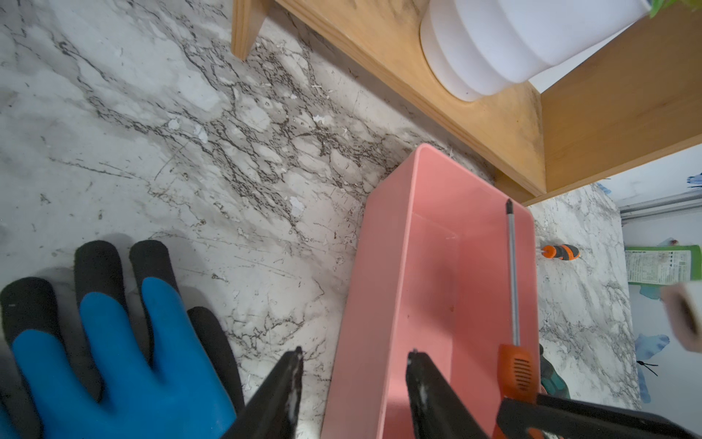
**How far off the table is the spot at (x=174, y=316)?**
3.6 centimeters

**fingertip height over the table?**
11.8 centimeters

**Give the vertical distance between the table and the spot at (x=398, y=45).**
7.6 centimeters

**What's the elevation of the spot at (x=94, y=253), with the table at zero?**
1.7 centimeters

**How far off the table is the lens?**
21.0 centimeters

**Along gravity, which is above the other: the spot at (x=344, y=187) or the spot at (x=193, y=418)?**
the spot at (x=193, y=418)

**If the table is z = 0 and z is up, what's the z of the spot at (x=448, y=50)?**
10.0 centimeters

